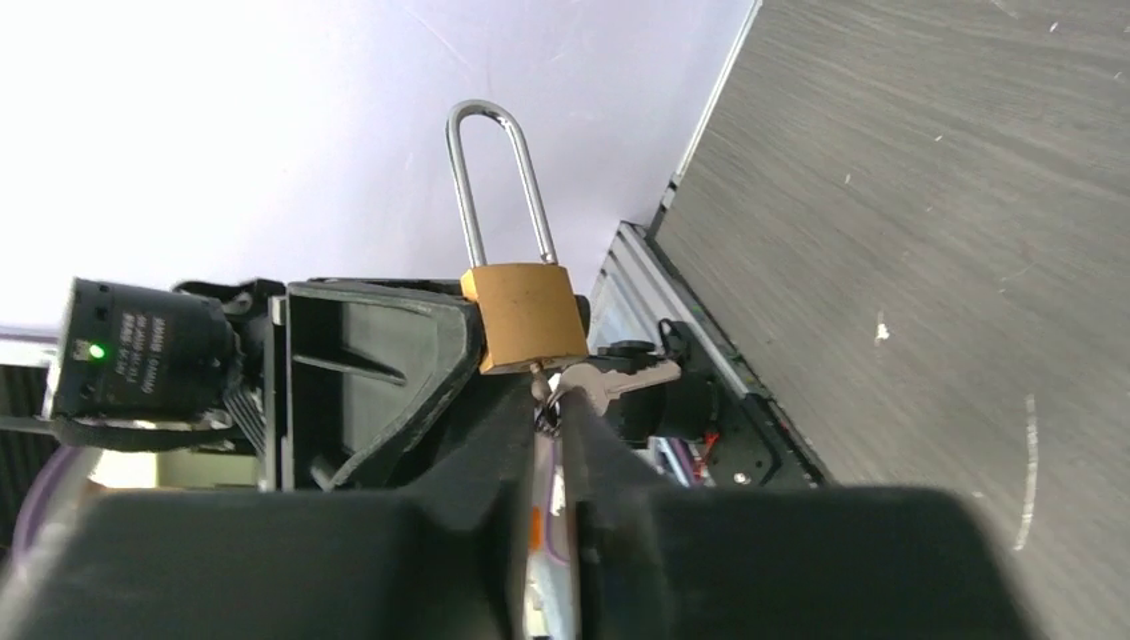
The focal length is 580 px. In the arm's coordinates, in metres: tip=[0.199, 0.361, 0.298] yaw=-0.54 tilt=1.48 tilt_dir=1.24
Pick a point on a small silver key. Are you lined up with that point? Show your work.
Small silver key: at (605, 386)
Spot straight below the gripper: (546, 397)
Offset right in the picture ~ 0.008 m
Offset up in the picture ~ 0.002 m
Picture right, in the arm's axes = (cos(yaw), sin(yaw)) = (cos(-0.54), sin(-0.54)) = (0.858, -0.514)
Picture up, in the arm's axes = (-sin(yaw), cos(yaw)) = (0.514, 0.858)
Move = offset right * picture right + offset up * picture up = 0.008 * (0.858, -0.514) + 0.002 * (0.514, 0.858) = (0.008, -0.002) m
New position = tip + move = (0.199, 0.361) + (0.008, -0.002) = (0.207, 0.359) m
Length of the move = sqrt(0.008**2 + (-0.002)**2) = 0.008 m
Lined up (within 0.02 m)? 0.008 < 0.02, so yes
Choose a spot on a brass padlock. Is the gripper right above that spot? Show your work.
Brass padlock: at (520, 292)
Spot straight below the gripper: (546, 397)
Offset right in the picture ~ 0.014 m, ignoring height (the point only appears left of the landing spot because of the viewpoint)
Offset up in the picture ~ 0.020 m
Picture right, in the arm's axes = (cos(yaw), sin(yaw)) = (cos(-0.54), sin(-0.54)) = (0.858, -0.514)
Picture up, in the arm's axes = (-sin(yaw), cos(yaw)) = (0.514, 0.858)
Move = offset right * picture right + offset up * picture up = 0.014 * (0.858, -0.514) + 0.020 * (0.514, 0.858) = (0.022, 0.010) m
New position = tip + move = (0.199, 0.361) + (0.022, 0.010) = (0.221, 0.371) m
Length of the move = sqrt(0.022**2 + 0.010**2) = 0.024 m
Lined up (within 0.02 m)? 0.024 >= 0.02, so no
